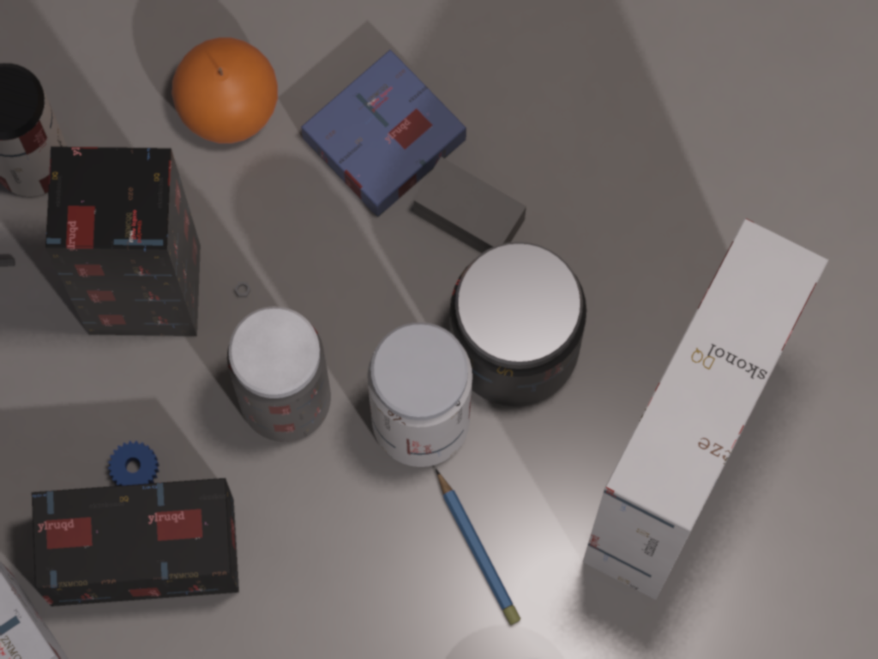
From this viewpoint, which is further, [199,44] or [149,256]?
[199,44]

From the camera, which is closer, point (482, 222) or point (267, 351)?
point (267, 351)

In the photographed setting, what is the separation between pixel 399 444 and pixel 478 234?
164 millimetres

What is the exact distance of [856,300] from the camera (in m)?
1.918

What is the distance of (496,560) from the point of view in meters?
1.873

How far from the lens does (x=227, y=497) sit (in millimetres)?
1815

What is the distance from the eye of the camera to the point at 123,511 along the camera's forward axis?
180.3cm

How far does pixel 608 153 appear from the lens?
1.944 metres

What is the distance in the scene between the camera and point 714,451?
63.90 inches

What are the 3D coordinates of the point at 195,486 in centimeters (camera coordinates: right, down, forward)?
(-15.7, 10.1, 180.7)

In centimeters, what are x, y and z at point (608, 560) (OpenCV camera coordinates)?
(11.1, 15.1, 182.2)

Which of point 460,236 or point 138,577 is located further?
point 460,236

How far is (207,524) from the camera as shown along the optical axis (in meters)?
1.801

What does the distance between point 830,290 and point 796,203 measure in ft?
0.216

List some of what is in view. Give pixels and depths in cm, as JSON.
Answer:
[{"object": "box", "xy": [123, 239], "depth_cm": 170.1}, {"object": "gear", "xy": [129, 456], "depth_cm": 187.8}]

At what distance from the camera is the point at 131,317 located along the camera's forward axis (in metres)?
1.861

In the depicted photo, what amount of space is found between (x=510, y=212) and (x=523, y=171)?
0.053m

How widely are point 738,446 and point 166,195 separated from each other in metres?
0.444
